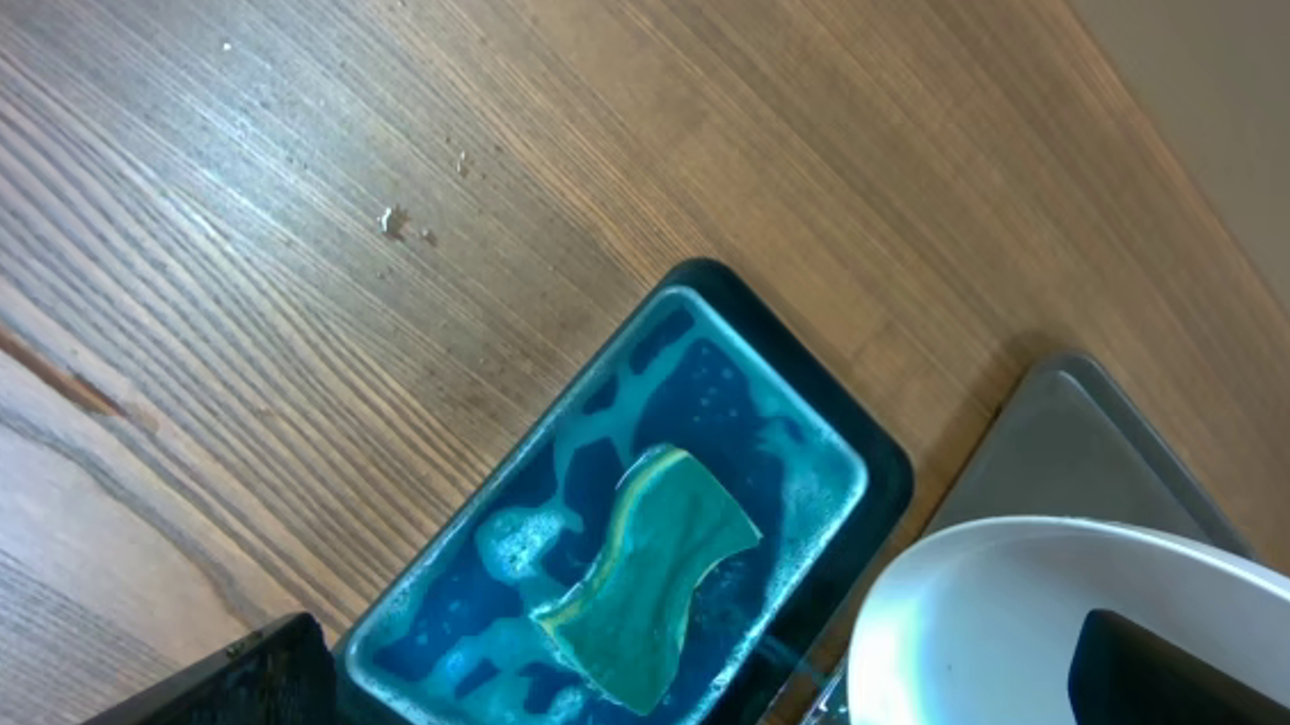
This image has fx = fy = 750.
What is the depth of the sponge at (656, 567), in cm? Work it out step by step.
Actual size ≈ 12.2 cm
Edge pixels: (583, 676), (716, 479)
Apparent size = √((716 - 583)² + (676 - 479)²) = 238 px
Distance = focal length × actual size / apparent size = 750 × 12.2 / 238 = 38.4 cm
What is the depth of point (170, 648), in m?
0.317
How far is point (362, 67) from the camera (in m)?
0.355
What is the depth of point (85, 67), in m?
0.314
